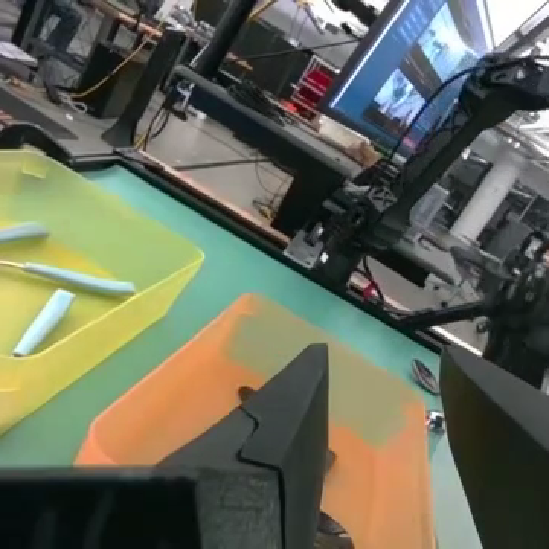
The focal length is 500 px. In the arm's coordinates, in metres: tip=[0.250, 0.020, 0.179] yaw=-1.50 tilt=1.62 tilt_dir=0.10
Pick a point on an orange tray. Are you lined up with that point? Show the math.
Orange tray: at (232, 380)
Spot straight below the gripper: below the image
Error right in the image: about -0.012 m
Error up in the image: about 0.291 m
Image right, in the arm's axes = (cos(yaw), sin(yaw)) = (cos(-1.50), sin(-1.50)) = (0.071, -0.997)
Image up, in the arm's axes = (-sin(yaw), cos(yaw)) = (0.997, 0.071)
Move = error right * image right + error up * image up = -0.012 * (0.071, -0.997) + 0.291 * (0.997, 0.071) = (0.289, 0.033) m
Goal = tip + move = (0.250, 0.020) + (0.289, 0.033) = (0.539, 0.053) m
Distance to move = sqrt(0.289^2 + 0.033^2) = 0.291 m
Lined up (within 0.02 m)? 0.291 >= 0.02, so no
